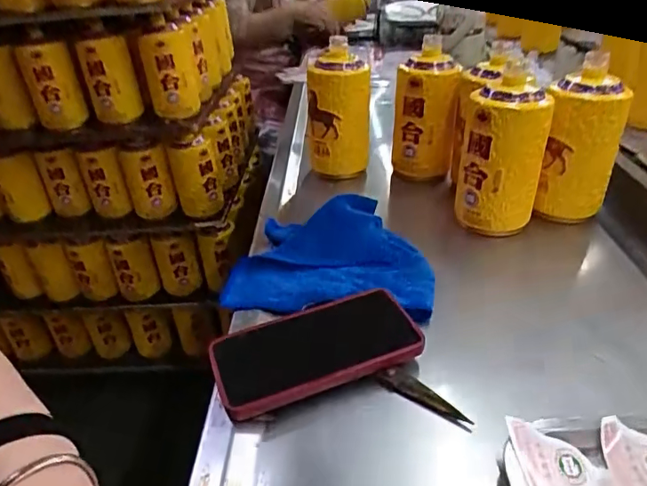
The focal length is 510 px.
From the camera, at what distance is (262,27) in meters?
1.316

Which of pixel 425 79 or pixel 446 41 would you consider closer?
pixel 425 79

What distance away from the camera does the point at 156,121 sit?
0.929 m

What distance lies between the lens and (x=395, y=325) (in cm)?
56.7

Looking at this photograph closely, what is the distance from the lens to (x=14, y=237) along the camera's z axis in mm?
1098

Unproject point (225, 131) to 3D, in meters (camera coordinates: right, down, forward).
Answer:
(-0.206, -0.234, 1.062)

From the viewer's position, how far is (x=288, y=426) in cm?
37.9

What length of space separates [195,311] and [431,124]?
719 millimetres

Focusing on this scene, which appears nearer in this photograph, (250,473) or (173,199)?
(250,473)

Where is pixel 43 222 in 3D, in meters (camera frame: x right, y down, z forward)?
(-0.592, -0.042, 1.067)

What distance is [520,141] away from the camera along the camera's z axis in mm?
539

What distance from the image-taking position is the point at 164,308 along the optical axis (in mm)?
1189

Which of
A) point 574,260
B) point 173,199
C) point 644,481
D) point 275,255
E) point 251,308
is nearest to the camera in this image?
point 644,481

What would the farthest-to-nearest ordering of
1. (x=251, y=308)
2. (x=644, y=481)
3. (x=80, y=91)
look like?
(x=80, y=91) → (x=251, y=308) → (x=644, y=481)

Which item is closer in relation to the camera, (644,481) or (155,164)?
(644,481)

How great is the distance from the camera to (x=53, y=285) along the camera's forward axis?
3.777 feet

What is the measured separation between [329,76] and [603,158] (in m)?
0.357

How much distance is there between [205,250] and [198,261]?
42 millimetres

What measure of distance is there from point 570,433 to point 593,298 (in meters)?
0.388

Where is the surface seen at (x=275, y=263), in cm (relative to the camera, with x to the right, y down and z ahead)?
(-5.0, 2.2, 53.3)

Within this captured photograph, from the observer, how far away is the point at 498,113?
539mm

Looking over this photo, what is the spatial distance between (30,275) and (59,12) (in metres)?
0.594

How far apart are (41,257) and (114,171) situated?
299mm
